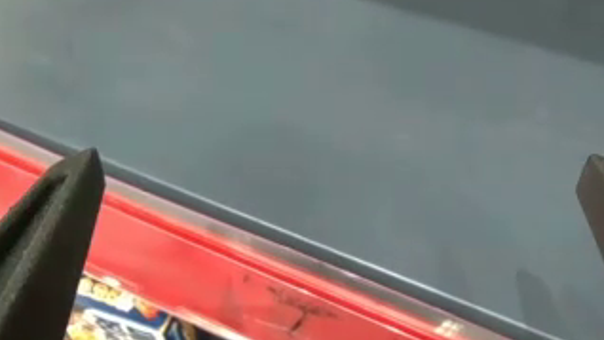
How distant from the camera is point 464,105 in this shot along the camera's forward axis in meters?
0.224

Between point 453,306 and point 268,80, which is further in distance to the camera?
point 268,80

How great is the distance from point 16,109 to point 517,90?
184 mm

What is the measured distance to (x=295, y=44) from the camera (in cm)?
24.8

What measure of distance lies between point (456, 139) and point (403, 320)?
6.9cm

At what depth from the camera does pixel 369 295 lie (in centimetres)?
18.3

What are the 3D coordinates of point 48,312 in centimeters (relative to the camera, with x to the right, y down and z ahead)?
(-3.9, 2.2, 9.4)

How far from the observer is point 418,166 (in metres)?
0.209

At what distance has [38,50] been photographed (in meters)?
0.250

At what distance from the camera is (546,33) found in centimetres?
25.0

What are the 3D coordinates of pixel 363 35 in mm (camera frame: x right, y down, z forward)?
(24, -54, 250)

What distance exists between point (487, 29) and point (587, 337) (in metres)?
0.131

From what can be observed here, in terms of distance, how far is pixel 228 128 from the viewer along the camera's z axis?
0.727 ft

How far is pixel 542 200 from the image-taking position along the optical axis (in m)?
0.198

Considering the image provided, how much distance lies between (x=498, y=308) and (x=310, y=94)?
0.101 metres
